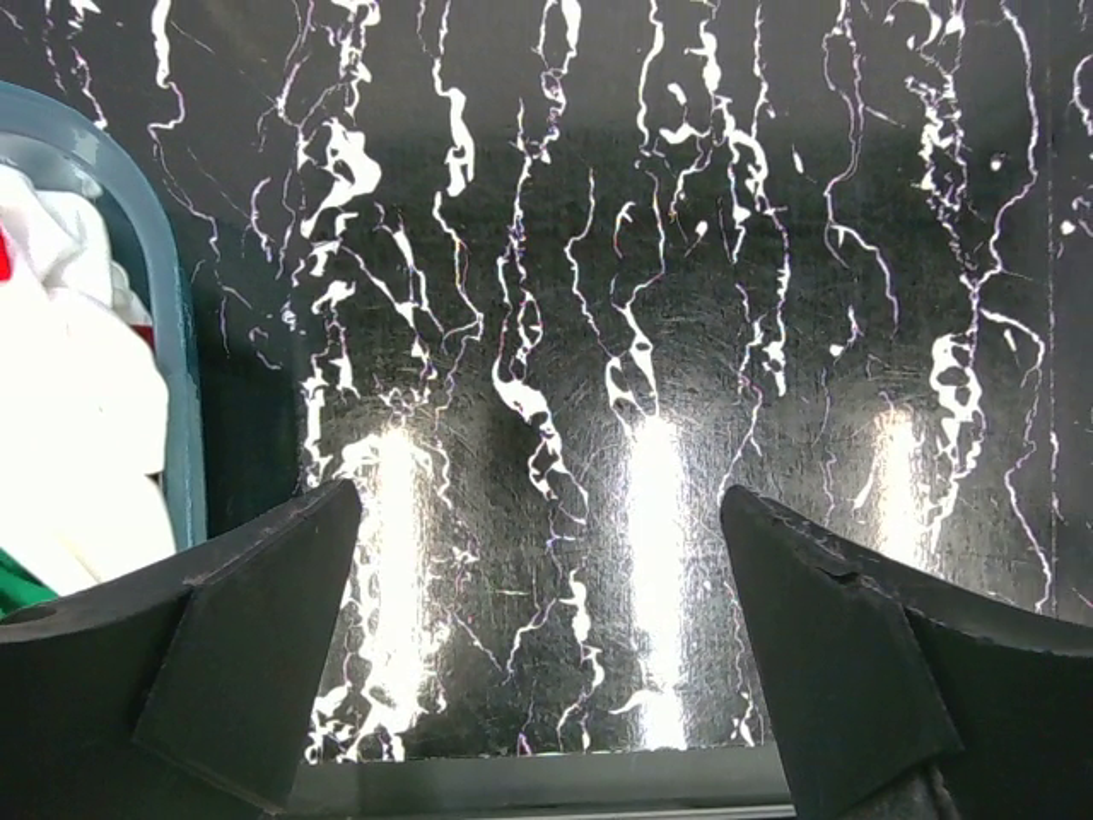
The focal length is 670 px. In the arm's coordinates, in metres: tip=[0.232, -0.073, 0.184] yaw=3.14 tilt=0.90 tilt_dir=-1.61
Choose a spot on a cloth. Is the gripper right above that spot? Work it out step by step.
Cloth: at (86, 521)
Where the gripper would land: (527, 467)
Error right in the picture ≈ -0.153 m
Error up in the picture ≈ -0.016 m
Picture right, in the arm's axes = (cos(yaw), sin(yaw)) = (cos(3.14), sin(3.14)) = (-1.000, 0.002)
Picture up, in the arm's axes = (-sin(yaw), cos(yaw)) = (-0.002, -1.000)
Move = error right * picture right + error up * picture up = -0.153 * (-1.000, 0.002) + (-0.016) * (-0.002, -1.000) = (0.153, 0.016) m
Goal = tip + move = (0.232, -0.073) + (0.153, 0.016) = (0.385, -0.057) m
Length of the move = sqrt(0.153^2 + 0.016^2) = 0.154 m
Lined up (within 0.02 m)? 0.154 >= 0.02, so no
